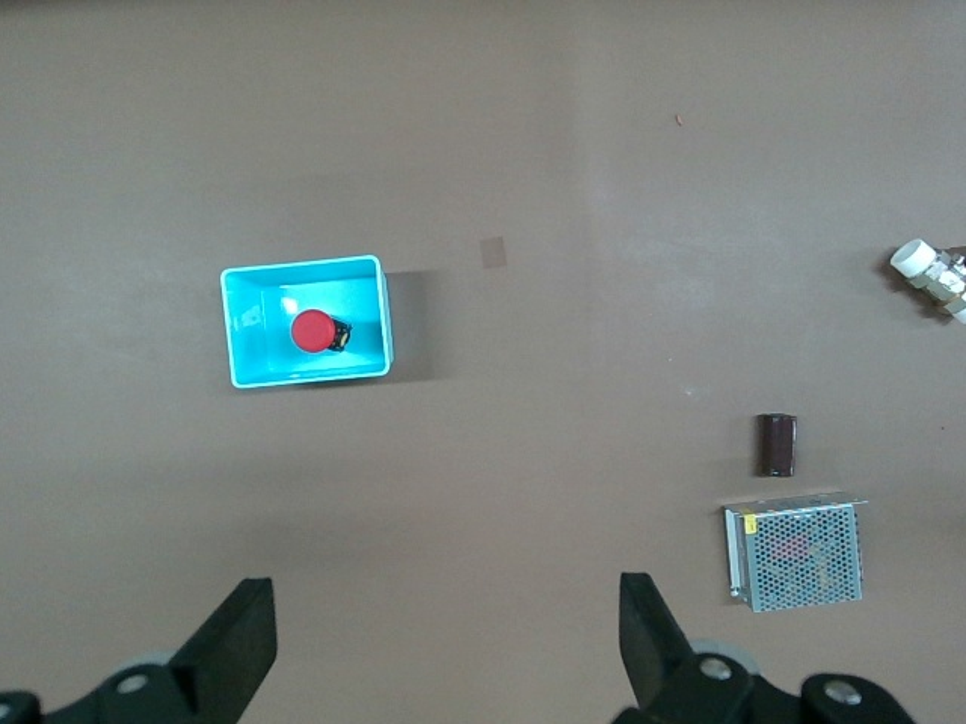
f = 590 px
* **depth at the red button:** 52 cm
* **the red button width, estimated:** 4 cm
